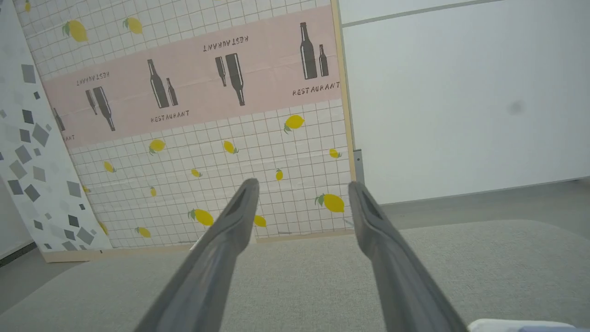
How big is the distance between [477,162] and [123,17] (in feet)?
4.84

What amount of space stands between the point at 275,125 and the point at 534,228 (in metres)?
0.70

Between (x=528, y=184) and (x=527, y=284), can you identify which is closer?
(x=527, y=284)

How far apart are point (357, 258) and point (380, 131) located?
69.9cm

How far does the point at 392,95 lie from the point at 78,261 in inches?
68.56

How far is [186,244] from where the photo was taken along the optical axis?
3.369 ft

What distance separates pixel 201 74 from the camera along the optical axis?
0.80 m

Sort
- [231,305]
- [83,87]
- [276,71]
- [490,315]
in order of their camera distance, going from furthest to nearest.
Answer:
[83,87] → [276,71] → [231,305] → [490,315]

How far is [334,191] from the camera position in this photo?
86.6 cm

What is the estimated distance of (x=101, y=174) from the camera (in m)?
0.97

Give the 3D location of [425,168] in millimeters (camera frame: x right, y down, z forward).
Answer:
(558, 14, 967)

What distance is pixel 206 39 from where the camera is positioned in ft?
2.51

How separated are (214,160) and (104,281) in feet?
1.75

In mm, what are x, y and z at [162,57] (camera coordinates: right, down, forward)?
(-478, -389, 798)

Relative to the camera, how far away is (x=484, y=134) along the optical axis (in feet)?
2.95

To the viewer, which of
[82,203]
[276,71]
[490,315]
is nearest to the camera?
[490,315]

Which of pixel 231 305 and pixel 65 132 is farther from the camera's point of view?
pixel 65 132

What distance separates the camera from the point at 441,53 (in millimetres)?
835

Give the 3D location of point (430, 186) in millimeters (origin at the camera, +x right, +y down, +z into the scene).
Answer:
(592, 93, 987)

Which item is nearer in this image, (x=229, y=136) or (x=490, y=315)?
(x=490, y=315)

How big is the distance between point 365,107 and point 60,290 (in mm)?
1026

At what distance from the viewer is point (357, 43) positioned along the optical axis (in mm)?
859

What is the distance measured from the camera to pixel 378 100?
911 mm
